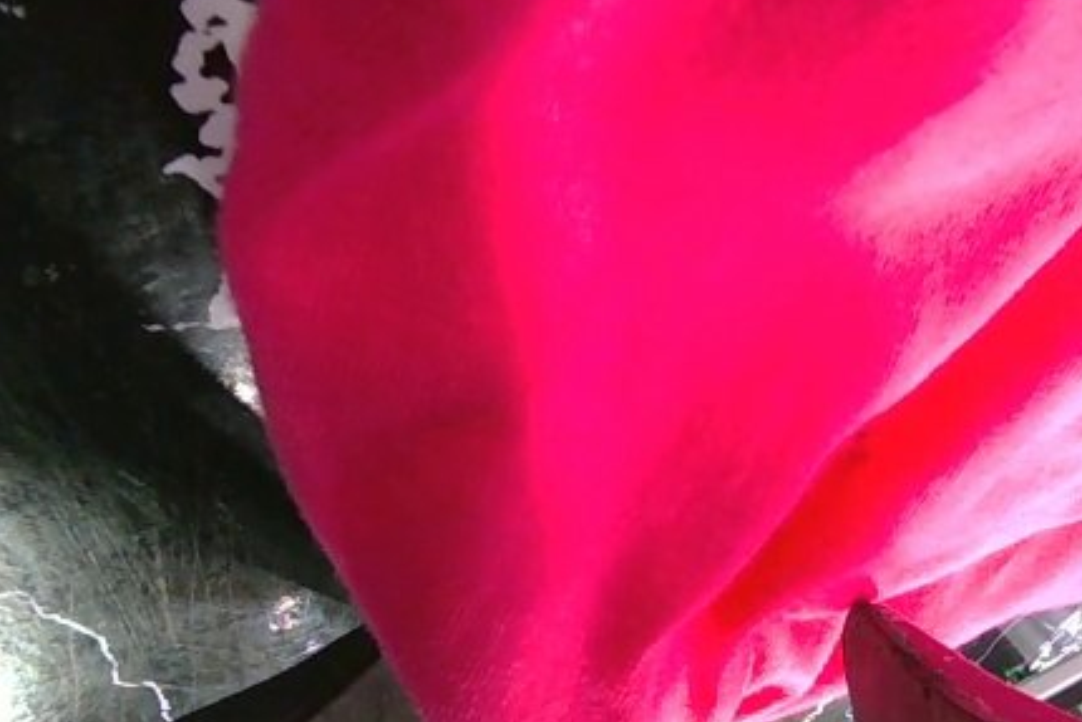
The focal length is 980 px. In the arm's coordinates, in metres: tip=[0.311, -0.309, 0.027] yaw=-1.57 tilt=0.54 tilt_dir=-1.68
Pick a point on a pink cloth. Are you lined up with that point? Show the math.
Pink cloth: pixel (733, 257)
Where the gripper would land: (632, 619)
Offset right in the image: about 0.014 m
Offset up in the image: about 0.061 m
Image right, in the arm's axes = (cos(yaw), sin(yaw)) = (cos(-1.57), sin(-1.57)) = (0.001, -1.000)
Image up, in the arm's axes = (-sin(yaw), cos(yaw)) = (1.000, 0.001)
Move = offset right * image right + offset up * image up = 0.014 * (0.001, -1.000) + 0.061 * (1.000, 0.001) = (0.061, -0.014) m
New position = tip + move = (0.311, -0.309) + (0.061, -0.014) = (0.372, -0.323) m
Length of the move = sqrt(0.061^2 + (-0.014)^2) = 0.063 m
Lined up (within 0.02 m)? 0.063 >= 0.02, so no
